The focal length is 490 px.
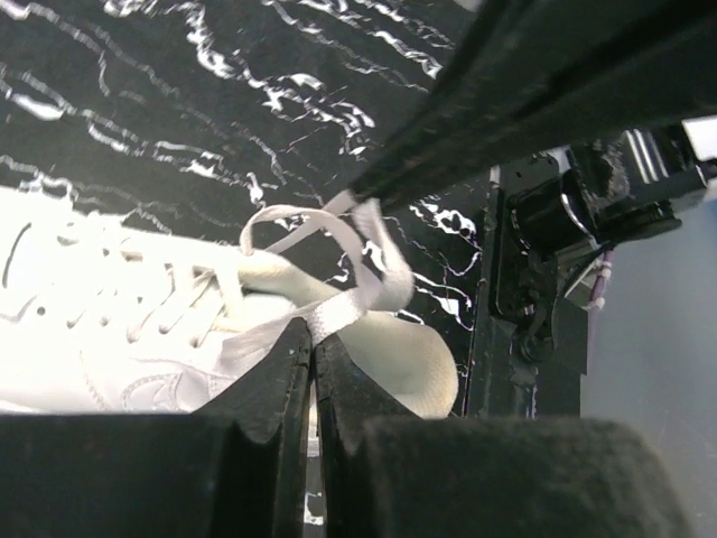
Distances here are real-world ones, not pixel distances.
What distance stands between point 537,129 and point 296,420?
74 millimetres

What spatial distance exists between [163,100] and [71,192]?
0.092 metres

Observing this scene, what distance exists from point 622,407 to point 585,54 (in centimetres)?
44.8

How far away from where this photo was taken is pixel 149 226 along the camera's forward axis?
287 millimetres

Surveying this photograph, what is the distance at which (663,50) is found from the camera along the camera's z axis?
0.085m

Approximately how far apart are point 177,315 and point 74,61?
0.715 feet

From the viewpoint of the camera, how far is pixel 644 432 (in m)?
0.463

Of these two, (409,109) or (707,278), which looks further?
(707,278)

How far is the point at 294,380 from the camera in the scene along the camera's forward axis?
99 millimetres

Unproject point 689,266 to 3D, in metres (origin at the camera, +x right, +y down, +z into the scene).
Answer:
(0.393, -0.003, 0.604)

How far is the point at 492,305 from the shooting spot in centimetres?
41.0

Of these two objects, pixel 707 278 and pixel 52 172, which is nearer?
pixel 52 172

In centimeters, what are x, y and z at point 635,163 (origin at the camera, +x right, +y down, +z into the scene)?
(18.9, -7.2, 34.6)

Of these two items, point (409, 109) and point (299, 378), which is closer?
point (299, 378)

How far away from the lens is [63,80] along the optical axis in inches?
11.32

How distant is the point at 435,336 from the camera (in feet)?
0.763

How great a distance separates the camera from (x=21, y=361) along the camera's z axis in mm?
187
